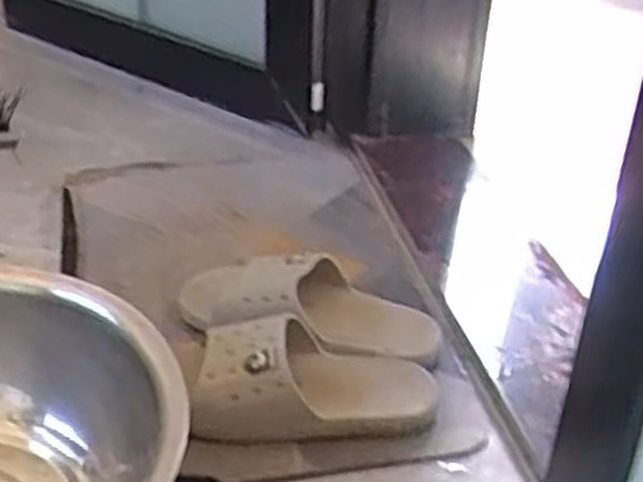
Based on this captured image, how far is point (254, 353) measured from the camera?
0.756m

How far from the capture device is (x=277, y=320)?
2.579ft

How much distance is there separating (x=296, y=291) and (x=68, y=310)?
0.210m

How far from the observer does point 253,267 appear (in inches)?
36.35

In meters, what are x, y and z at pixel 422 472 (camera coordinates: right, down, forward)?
(0.085, 0.193, 0.739)

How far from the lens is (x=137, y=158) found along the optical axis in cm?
116.0

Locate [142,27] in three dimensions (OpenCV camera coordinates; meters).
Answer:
(-0.256, -0.305, 1.278)

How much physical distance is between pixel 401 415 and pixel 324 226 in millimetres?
330

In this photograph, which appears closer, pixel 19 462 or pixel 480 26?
pixel 19 462

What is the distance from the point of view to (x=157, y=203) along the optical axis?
1092 millimetres

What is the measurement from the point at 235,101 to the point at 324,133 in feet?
0.443

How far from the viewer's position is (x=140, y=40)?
1.280 metres

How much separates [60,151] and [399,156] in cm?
46.0

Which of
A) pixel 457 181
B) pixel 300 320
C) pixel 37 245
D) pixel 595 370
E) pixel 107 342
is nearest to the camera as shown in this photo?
pixel 595 370

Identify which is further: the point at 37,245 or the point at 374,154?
the point at 374,154

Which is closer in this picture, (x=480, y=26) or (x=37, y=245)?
(x=37, y=245)

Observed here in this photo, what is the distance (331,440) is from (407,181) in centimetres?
45.3

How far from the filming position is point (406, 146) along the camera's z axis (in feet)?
3.914

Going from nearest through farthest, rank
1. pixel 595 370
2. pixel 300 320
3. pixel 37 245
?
pixel 595 370 < pixel 300 320 < pixel 37 245

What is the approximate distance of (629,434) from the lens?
0.568 metres

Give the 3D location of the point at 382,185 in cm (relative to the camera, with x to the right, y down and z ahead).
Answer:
(7.7, -7.1, 113.0)

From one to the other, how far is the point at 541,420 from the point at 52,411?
0.411m

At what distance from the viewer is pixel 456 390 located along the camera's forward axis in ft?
2.652
